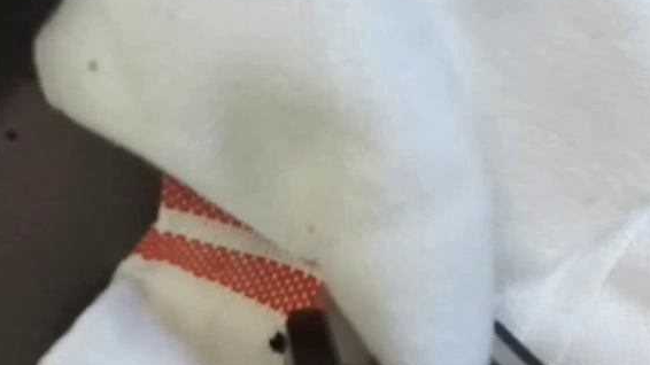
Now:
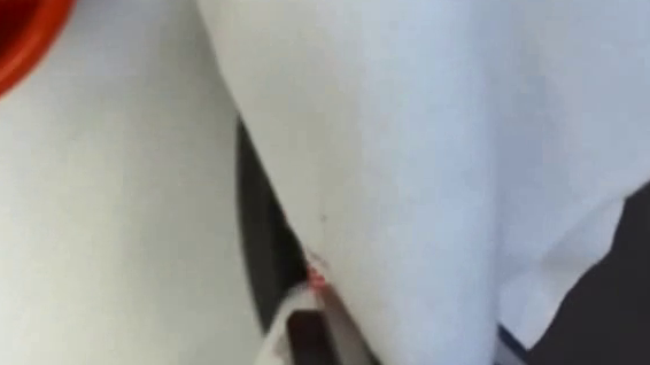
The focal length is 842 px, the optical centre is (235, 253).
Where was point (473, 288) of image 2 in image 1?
moved
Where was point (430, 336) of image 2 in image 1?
moved
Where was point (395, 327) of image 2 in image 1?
moved
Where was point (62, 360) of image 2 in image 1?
out of view
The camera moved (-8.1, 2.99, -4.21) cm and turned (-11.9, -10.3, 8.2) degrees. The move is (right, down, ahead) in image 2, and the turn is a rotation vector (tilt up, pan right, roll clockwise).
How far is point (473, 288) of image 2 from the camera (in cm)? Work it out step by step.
Match in image 1: it moved, so can't triangulate
Estimated depth ≈ 13.6 cm
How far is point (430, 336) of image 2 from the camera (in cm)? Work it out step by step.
Match in image 1: it moved, so can't triangulate
Estimated depth ≈ 13.4 cm
